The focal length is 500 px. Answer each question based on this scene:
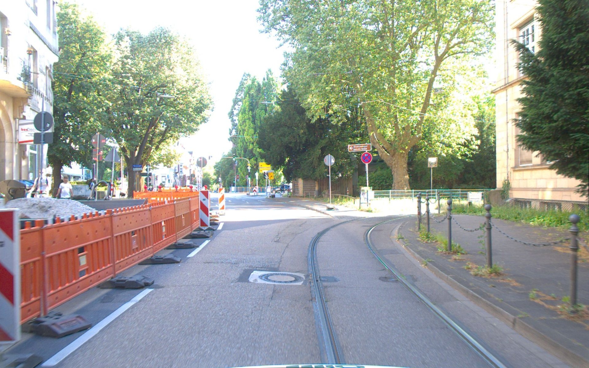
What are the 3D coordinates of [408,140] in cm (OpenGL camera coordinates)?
(859, 305, -3904)

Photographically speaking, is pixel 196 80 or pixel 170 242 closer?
pixel 170 242

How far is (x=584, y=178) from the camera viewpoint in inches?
367

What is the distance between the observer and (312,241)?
13824 millimetres

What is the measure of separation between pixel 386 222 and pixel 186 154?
50029 mm

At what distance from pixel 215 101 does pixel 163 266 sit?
4015 cm

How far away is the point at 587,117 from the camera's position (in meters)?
8.93

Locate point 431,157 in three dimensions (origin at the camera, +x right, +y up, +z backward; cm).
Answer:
(1068, 183, -3993)

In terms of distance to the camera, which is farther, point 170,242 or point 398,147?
point 398,147

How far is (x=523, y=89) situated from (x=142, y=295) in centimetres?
824

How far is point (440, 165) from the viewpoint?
137 ft

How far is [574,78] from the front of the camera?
891 cm

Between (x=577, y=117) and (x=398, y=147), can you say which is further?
(x=398, y=147)

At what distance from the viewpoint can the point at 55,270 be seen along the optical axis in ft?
18.1

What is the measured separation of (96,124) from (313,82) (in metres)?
16.6

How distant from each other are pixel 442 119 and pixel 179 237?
89.7ft

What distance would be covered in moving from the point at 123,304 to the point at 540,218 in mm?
14001

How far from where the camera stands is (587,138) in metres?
8.37

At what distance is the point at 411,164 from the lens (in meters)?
44.0

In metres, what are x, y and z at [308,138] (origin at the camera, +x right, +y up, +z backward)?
(0.80, 3.65, -44.10)

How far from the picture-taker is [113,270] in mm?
7415

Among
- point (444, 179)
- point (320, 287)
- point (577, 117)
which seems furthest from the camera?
point (444, 179)

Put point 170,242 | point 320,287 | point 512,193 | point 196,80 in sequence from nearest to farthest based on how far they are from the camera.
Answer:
point 320,287 → point 170,242 → point 512,193 → point 196,80
